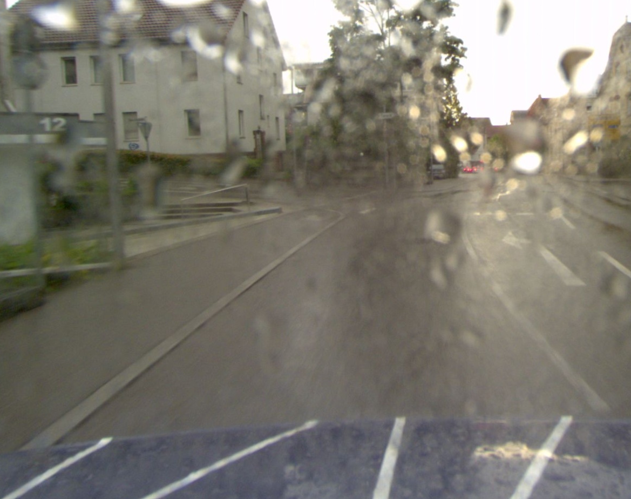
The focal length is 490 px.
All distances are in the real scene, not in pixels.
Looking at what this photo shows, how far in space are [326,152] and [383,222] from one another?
13498 millimetres

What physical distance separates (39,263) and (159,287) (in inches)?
54.9

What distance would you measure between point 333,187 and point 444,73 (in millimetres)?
9557

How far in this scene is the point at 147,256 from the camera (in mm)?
9974

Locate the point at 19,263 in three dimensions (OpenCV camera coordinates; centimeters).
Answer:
(-341, 10, 666)

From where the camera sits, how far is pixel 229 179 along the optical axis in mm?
26943

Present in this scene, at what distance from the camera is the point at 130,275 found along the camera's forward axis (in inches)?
323

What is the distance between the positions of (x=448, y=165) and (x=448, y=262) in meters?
45.3

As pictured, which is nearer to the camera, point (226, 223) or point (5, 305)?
point (5, 305)

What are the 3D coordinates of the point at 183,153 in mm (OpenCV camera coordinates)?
(-7121, -5524, 28938)

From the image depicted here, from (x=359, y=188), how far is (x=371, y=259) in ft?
58.5

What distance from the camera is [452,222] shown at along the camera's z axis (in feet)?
44.2

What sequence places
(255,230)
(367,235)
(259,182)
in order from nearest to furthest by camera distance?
(367,235), (255,230), (259,182)

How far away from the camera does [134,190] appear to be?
64.0 feet

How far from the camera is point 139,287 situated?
734cm

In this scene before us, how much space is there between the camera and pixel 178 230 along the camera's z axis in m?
14.4

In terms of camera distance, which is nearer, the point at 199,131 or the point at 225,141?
the point at 225,141

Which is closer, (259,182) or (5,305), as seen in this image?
(5,305)

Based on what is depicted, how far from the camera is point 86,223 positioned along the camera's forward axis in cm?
1812

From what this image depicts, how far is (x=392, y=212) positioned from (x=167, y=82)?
59.1ft

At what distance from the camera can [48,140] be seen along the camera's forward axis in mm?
12161

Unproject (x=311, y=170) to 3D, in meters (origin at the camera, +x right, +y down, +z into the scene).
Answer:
(-0.02, -4.32, 26.79)

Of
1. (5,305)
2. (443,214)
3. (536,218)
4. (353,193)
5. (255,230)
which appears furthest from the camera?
(353,193)
